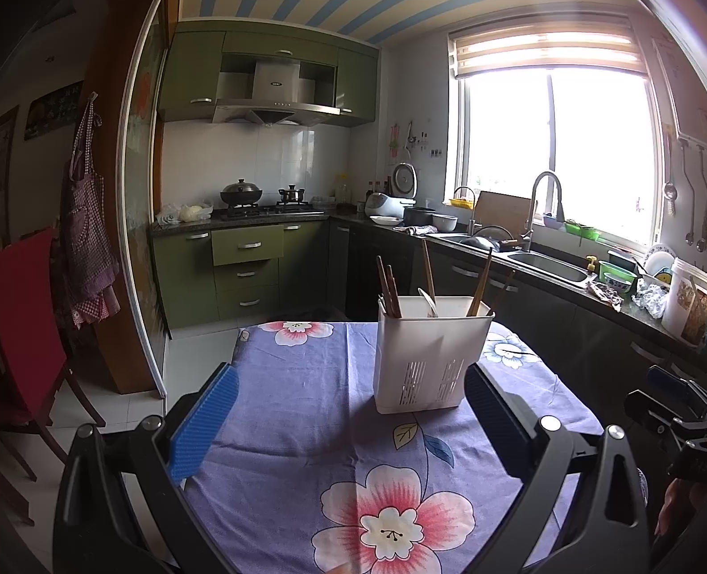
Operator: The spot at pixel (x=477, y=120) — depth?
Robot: approx. 4.9 feet
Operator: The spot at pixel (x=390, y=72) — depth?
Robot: approx. 6.0 feet
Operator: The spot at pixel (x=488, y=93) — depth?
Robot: approx. 4.4 feet
